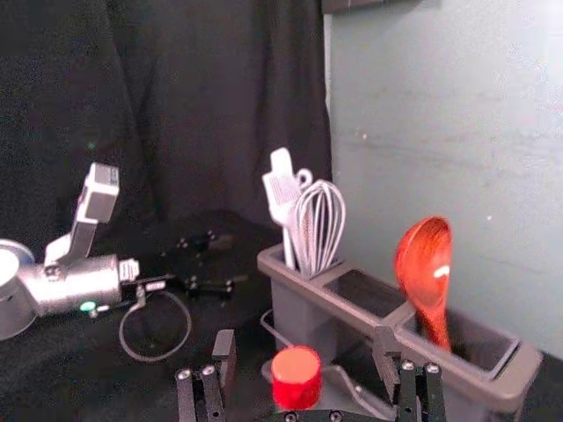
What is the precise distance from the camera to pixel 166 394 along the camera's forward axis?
384 mm

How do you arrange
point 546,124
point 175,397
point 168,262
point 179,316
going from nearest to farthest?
point 175,397, point 168,262, point 179,316, point 546,124

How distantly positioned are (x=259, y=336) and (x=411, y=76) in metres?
0.63

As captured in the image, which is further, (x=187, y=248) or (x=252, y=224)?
(x=252, y=224)

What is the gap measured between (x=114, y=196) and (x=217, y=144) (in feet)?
1.92

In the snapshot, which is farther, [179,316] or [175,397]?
[179,316]

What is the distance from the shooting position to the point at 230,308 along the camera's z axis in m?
0.53

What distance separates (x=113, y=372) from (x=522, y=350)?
0.42 metres

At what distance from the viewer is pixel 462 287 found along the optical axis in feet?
2.65

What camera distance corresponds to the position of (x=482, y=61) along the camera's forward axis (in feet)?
2.12

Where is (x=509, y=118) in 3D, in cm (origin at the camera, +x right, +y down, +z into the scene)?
(42.6, -17.5, 63.9)

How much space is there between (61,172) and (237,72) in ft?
1.48

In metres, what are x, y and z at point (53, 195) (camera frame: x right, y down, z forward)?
(-0.473, -0.034, 0.713)

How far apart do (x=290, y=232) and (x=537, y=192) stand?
1.851 ft

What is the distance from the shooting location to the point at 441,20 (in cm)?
67.7

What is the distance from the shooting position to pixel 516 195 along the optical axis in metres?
0.67

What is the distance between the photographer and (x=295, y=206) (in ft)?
1.06

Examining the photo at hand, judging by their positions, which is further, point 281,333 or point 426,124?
point 426,124

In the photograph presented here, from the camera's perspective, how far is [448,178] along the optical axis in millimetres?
761

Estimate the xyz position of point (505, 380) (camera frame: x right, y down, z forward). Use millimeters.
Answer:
(132, 99, 202)

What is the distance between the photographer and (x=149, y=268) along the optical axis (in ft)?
1.40

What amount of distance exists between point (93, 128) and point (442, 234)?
2.288ft

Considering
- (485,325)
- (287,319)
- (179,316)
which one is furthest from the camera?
(179,316)
